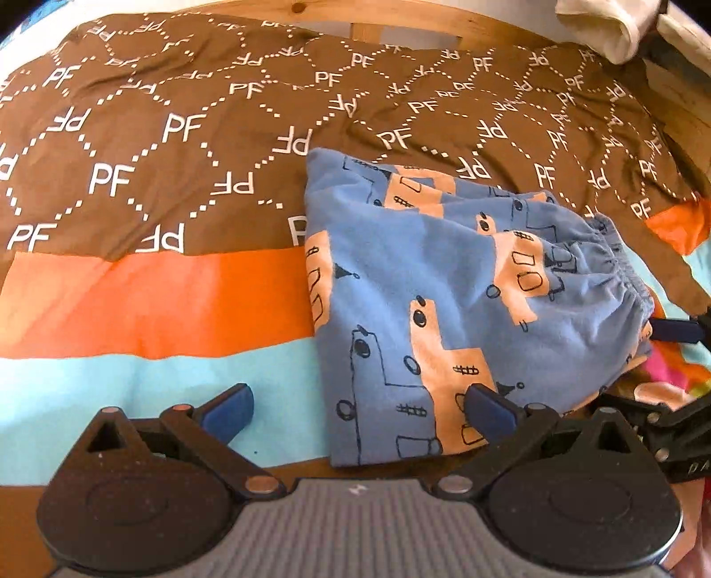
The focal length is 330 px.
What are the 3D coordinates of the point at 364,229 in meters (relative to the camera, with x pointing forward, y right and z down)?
(0.174, 0.003, -0.042)

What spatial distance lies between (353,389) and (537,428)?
0.075 metres

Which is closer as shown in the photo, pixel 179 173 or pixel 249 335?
pixel 249 335

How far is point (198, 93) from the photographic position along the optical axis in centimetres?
21.1

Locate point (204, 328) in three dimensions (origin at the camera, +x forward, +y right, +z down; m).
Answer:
(0.157, -0.080, 0.010)

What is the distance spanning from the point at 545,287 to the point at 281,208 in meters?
0.176

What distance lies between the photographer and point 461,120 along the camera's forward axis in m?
0.275

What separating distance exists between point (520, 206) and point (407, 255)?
0.340ft

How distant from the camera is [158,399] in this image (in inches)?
4.56

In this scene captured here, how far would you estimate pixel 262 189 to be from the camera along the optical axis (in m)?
0.225

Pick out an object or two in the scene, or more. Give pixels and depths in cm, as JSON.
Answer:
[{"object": "bedspread", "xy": [156, 294], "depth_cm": 15.4}, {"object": "blue pants", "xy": [449, 285], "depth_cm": 17.0}]

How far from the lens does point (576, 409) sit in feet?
0.434

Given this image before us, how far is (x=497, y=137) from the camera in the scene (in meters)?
0.269

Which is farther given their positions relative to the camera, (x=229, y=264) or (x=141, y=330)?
(x=229, y=264)

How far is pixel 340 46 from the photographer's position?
34.1cm

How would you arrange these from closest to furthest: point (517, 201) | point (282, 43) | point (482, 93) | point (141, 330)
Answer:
point (141, 330) → point (517, 201) → point (282, 43) → point (482, 93)

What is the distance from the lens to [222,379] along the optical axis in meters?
0.134

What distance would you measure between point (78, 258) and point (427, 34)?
55.5 centimetres
